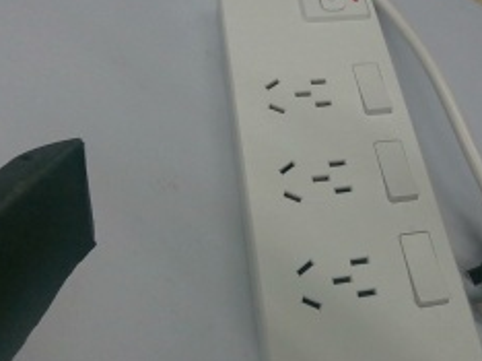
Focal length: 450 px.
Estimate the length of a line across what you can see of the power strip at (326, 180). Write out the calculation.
Actual size ≈ 8.2 cm
Endpoints: (247, 192), (422, 167)
Apparent size = √((422 - 247)² + (192 - 167)²) = 177 px
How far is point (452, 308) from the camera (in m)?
0.180
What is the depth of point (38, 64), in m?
0.242
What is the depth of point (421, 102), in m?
0.252
